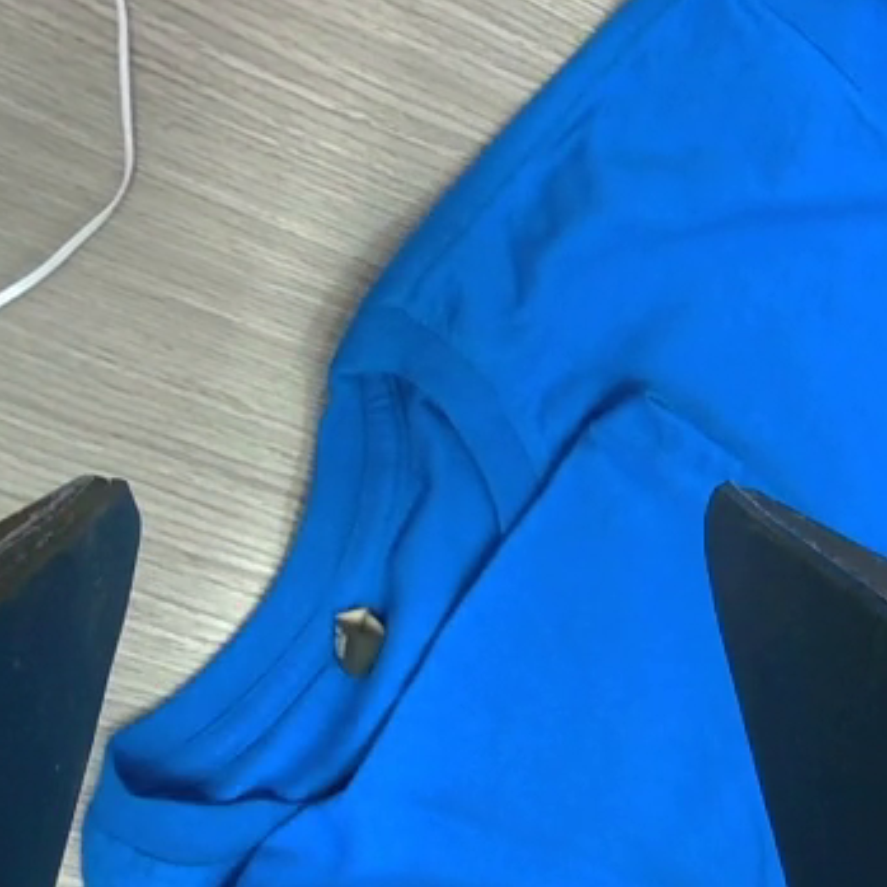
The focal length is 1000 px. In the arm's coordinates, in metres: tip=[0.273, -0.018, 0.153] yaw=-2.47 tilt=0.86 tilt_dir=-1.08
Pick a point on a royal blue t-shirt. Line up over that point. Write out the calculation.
Royal blue t-shirt: at (865, 232)
Going straight down, the gripper lands at: (324, 433)
Offset right in the picture ≈ 0.170 m
Offset up in the picture ≈ 0.060 m
Picture right, in the arm's axes = (cos(yaw), sin(yaw)) = (cos(-2.47), sin(-2.47)) = (-0.783, -0.622)
Picture up, in the arm's axes = (-sin(yaw), cos(yaw)) = (0.622, -0.783)
Move = offset right × picture right + offset up × picture up = 0.170 × (-0.783, -0.622) + 0.060 × (0.622, -0.783) = (-0.096, -0.153) m
Target = tip + move = (0.273, -0.018) + (-0.096, -0.153) = (0.177, -0.171) m
Length of the move = √((-0.096)² + (-0.153)²) = 0.181 m
Lined up to begin with (within 0.02 m)? 0.181 ≥ 0.02, so no
